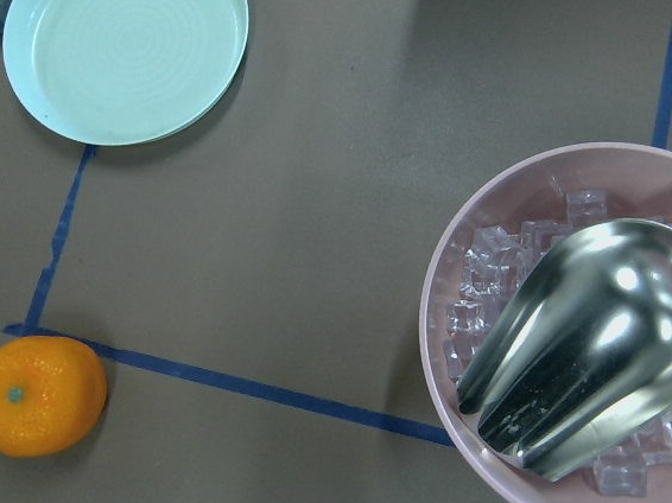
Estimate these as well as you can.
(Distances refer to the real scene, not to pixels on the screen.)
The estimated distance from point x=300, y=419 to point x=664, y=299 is 227mm.
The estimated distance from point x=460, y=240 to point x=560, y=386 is 94mm.
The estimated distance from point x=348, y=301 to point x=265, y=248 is 70mm.
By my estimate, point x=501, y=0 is 412mm from the camera.
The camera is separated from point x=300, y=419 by 365mm.
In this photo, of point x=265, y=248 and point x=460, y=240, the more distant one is point x=265, y=248.
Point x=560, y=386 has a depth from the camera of 286mm.
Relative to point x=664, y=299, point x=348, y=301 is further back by 110mm.
